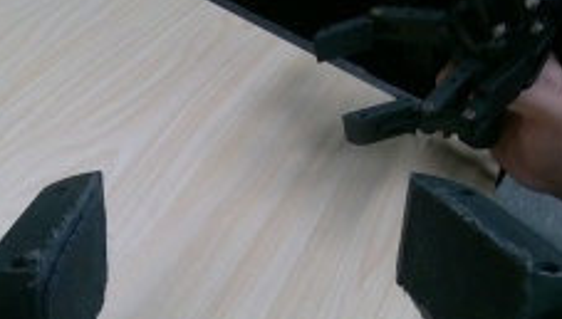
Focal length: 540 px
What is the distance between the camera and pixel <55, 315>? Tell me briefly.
Maybe 6.9 cm.
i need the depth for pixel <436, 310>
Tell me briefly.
Around 9.3 cm.
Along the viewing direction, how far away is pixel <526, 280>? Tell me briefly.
I'd estimate 7.3 cm.
